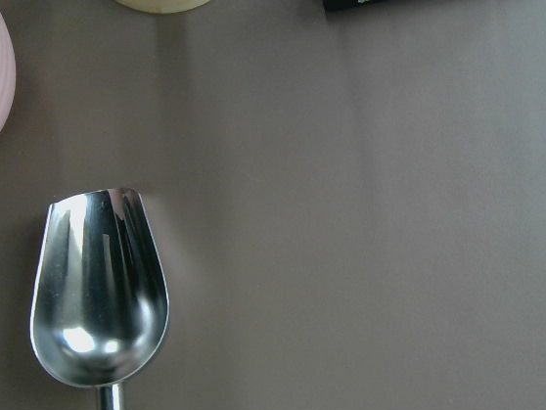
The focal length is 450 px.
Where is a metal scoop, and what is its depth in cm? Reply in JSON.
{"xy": [99, 295], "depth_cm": 33.5}
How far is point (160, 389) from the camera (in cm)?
34.9
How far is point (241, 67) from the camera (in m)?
0.366
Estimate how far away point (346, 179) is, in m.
0.361
